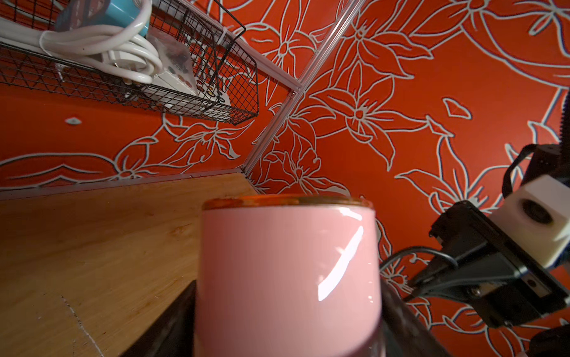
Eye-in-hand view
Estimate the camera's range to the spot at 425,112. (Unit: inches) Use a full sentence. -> Looking through the camera, the spot at 425,112 is about 24.3 in away.
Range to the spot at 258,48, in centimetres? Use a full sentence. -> The spot at 258,48 has a depth from the camera of 54.2 cm.
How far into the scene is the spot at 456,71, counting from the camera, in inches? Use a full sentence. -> Seen from the camera, the spot at 456,71 lies at a depth of 22.6 in.
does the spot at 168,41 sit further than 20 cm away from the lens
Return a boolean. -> True
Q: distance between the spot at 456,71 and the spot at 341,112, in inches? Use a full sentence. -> The straight-line distance between the spot at 456,71 and the spot at 341,112 is 13.0 in.
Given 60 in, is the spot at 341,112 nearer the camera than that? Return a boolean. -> True
